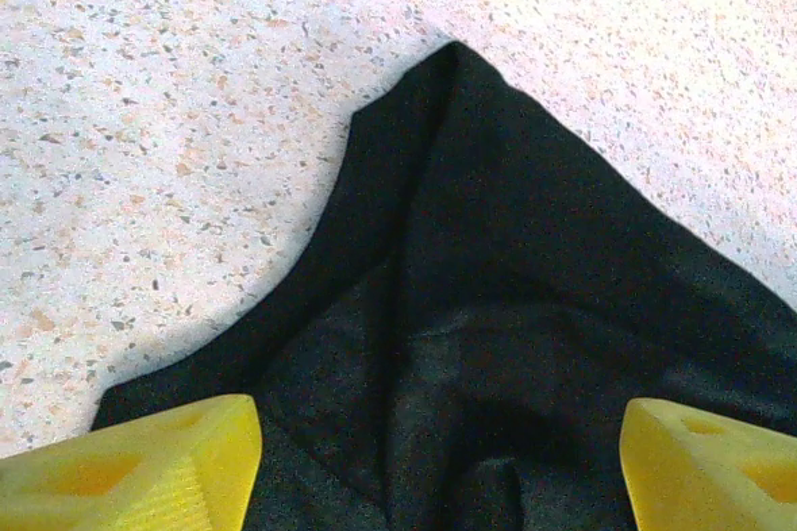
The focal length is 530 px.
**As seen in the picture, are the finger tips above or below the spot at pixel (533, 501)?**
above

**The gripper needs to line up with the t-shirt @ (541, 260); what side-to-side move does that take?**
right by 4.3 centimeters

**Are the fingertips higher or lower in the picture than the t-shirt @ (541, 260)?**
lower

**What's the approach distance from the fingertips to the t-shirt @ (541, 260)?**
12.8 centimeters

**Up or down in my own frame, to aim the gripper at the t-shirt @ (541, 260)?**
down

